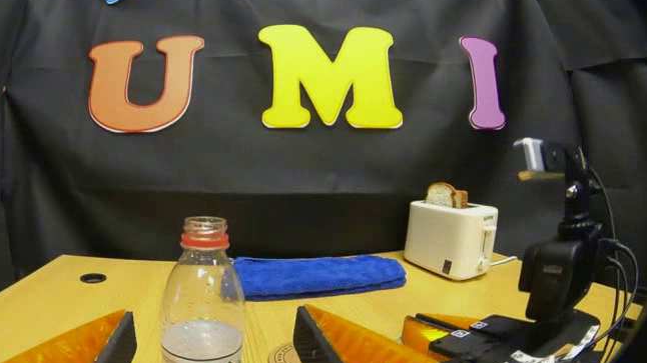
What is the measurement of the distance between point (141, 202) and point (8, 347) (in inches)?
18.41

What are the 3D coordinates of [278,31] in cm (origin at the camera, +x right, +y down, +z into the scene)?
(-8.2, -41.0, 69.4)

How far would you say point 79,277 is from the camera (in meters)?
0.43

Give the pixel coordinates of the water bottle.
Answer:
(202, 342)

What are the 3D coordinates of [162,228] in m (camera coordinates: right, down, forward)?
(-0.345, 0.120, 0.625)

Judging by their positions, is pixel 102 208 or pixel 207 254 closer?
pixel 207 254

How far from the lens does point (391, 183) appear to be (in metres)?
0.75

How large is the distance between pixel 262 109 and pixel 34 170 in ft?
1.93

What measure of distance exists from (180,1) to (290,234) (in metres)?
0.73

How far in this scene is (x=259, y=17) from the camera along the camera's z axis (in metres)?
0.69

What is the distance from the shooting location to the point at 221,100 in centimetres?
66.0

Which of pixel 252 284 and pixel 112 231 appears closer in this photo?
pixel 252 284

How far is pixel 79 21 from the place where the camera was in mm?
571

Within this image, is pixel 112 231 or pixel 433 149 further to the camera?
pixel 433 149

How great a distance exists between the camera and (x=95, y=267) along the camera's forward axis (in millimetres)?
502

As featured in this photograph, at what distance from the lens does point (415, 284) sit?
0.56 meters

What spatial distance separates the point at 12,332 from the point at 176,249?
17.13 inches

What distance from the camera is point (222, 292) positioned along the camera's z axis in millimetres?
163

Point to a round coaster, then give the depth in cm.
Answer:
(286, 362), 29.5 cm
